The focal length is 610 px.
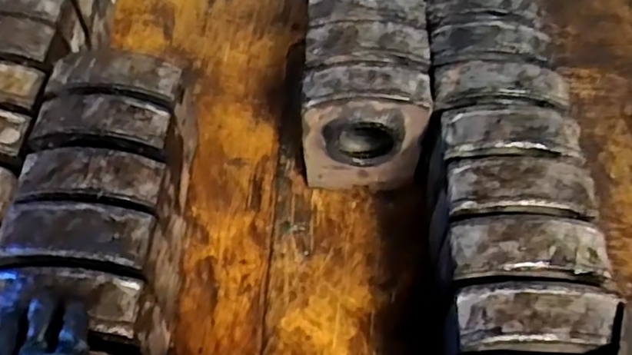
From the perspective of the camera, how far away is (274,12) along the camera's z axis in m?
1.105

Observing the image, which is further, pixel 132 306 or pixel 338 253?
pixel 338 253

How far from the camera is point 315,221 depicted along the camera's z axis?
0.852m

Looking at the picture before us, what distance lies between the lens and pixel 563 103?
2.477ft

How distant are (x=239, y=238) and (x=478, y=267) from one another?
0.349m

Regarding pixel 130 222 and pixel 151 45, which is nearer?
pixel 130 222

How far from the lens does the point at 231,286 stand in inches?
31.43

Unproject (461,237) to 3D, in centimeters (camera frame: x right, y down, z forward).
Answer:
(15.3, 6.2, 64.4)

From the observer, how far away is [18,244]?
0.622 metres

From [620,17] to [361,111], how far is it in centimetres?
64.6

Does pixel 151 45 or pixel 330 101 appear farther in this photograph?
pixel 151 45

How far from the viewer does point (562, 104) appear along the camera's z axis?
0.755 metres

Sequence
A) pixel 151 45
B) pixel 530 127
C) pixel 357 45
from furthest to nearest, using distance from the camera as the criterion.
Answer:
pixel 151 45
pixel 357 45
pixel 530 127

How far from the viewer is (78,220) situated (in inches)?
24.87

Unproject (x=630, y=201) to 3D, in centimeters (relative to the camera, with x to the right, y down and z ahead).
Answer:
(45.6, 3.5, 89.0)

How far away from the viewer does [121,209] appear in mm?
652

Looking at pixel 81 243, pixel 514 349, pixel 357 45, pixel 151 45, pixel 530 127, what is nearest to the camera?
pixel 514 349

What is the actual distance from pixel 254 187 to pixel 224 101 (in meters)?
0.180

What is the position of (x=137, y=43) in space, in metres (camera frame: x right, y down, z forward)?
(-0.313, -0.235, 1.074)

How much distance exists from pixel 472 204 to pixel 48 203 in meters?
0.452

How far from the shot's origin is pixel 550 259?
0.611 m

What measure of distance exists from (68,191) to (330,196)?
1.188ft

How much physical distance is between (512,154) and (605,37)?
0.528 m
